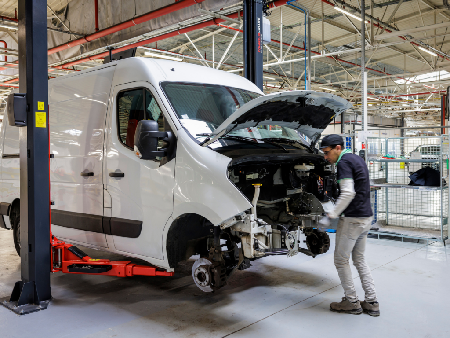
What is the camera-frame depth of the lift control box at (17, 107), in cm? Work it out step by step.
Edge pixels: (17, 93), (17, 126)
Actual size across the view: about 31.0 cm
Size in the image = 126 - 93 = 33 px
Focal length: about 390 px
Depth = focal length * actual size / size in the image = 390 * 31.0 / 33 = 366.4 cm
